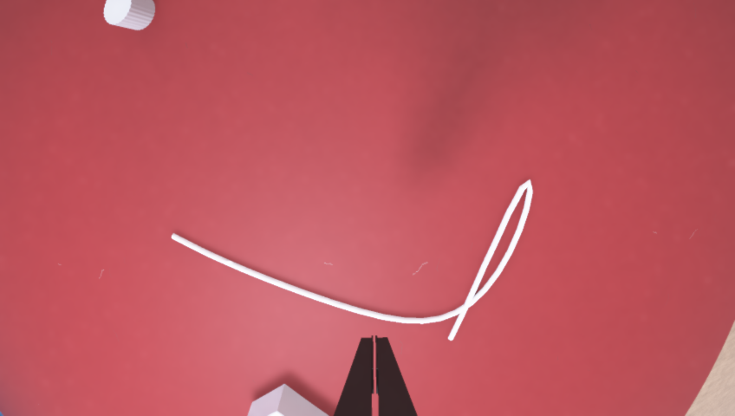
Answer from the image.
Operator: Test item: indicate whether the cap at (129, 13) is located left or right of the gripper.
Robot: left
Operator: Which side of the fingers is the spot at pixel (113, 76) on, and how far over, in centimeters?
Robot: 17.4 centimeters to the left
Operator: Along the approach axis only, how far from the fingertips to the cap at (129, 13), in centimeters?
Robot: about 5.8 centimeters
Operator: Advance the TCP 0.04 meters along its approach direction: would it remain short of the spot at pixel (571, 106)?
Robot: yep
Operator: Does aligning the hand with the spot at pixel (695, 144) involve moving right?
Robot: yep
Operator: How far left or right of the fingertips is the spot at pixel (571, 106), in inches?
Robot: 4.8 inches to the right
